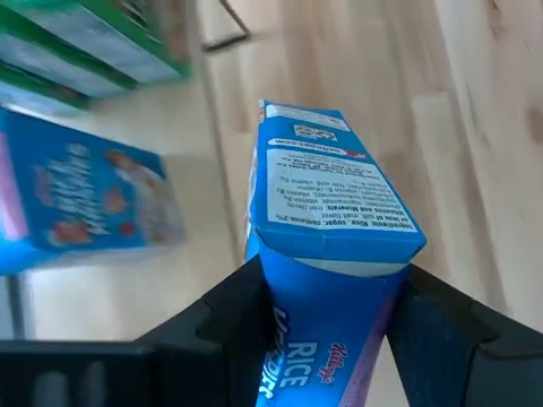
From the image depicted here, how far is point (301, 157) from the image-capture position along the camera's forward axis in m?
0.112

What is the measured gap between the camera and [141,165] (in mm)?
268

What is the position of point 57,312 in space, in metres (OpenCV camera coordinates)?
(-0.180, 0.092, 0.319)

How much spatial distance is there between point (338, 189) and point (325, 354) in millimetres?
42

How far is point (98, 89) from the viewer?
298 millimetres

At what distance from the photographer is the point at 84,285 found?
0.312 meters

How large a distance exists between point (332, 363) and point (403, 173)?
0.318 m

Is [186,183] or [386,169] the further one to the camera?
[386,169]

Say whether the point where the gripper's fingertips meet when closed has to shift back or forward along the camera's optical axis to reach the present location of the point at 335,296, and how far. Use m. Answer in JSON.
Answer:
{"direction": "back", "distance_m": 0.029}

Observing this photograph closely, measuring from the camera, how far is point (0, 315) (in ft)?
2.289

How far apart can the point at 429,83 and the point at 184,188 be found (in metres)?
0.270

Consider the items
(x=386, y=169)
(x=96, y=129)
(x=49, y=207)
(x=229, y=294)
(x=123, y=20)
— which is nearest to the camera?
(x=229, y=294)

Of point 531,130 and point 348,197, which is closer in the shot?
point 348,197

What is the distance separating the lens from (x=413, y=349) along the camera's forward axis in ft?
0.256

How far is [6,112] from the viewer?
0.613 ft

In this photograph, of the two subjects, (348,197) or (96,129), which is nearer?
(348,197)

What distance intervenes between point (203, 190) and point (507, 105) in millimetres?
303

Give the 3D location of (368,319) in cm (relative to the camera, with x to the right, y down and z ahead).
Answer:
(2.2, 2.7, 8.3)

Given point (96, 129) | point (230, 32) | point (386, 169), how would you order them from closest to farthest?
point (96, 129)
point (386, 169)
point (230, 32)

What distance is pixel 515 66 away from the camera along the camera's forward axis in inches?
13.52

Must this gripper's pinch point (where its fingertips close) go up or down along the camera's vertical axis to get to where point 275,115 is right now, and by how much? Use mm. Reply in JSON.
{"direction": "up", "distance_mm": 54}

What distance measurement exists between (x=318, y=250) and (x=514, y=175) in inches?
13.67

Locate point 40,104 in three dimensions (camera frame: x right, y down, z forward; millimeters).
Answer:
(-182, -78, 301)

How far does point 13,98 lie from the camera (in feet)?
0.942

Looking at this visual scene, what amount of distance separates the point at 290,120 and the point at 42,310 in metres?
0.299

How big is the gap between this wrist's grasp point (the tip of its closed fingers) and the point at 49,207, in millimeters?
152

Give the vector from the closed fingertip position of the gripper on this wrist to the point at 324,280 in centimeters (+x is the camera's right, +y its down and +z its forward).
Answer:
(-0.6, -0.3, -3.0)
